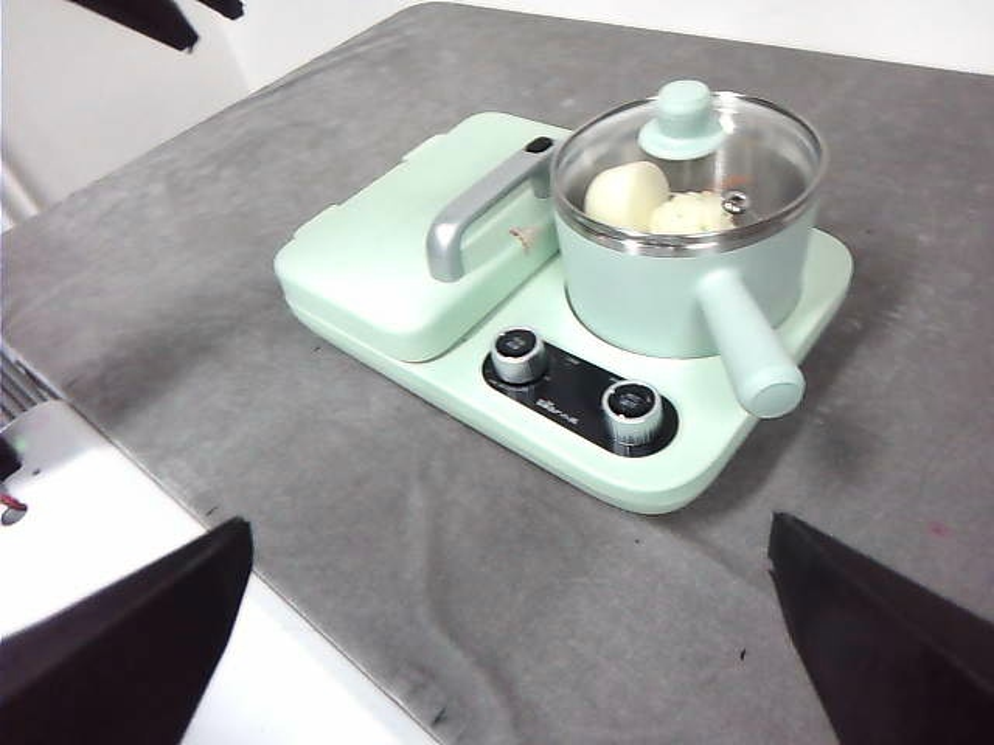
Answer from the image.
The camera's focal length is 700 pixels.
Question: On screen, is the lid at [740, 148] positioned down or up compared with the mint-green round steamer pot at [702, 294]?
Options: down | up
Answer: up

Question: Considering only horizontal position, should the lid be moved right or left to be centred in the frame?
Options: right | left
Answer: left

